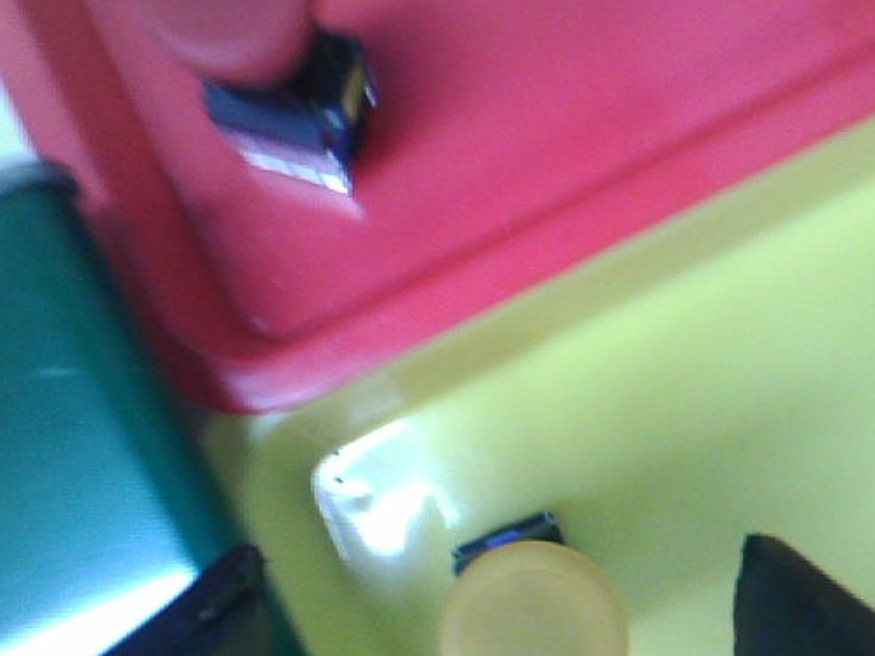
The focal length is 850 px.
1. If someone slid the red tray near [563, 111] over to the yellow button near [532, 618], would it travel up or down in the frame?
down
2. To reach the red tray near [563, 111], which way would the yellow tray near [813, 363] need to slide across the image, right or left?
left
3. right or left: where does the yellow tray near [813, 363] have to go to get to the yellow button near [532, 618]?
left
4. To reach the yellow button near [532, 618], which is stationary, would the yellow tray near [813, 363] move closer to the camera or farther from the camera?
closer
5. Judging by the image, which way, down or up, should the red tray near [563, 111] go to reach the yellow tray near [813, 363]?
down
